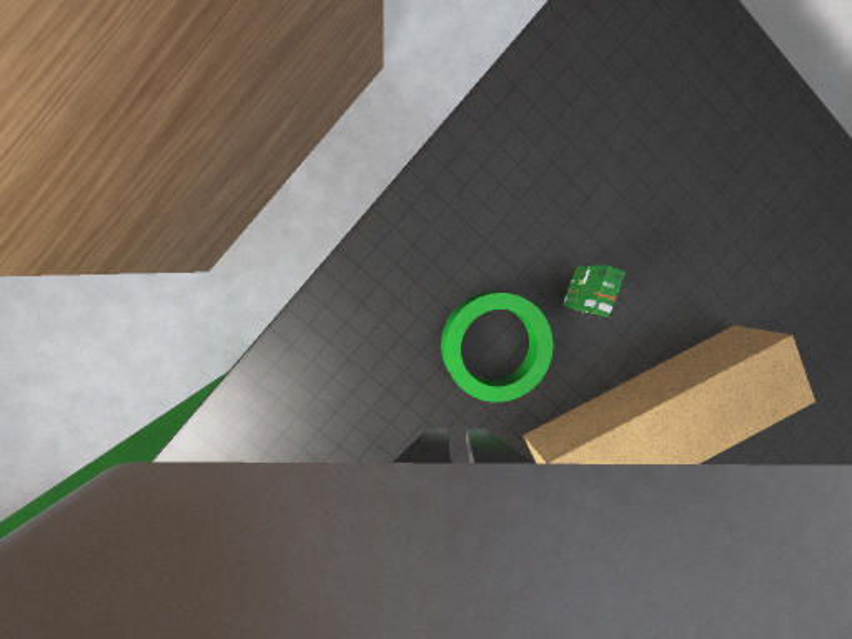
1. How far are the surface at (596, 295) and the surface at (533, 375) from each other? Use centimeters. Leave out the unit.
9.7
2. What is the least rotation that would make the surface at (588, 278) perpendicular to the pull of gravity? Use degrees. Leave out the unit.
90
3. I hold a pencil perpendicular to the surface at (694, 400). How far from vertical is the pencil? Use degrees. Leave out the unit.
1
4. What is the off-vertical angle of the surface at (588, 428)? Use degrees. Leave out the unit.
0
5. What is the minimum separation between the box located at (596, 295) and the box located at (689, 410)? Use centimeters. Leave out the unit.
9.5
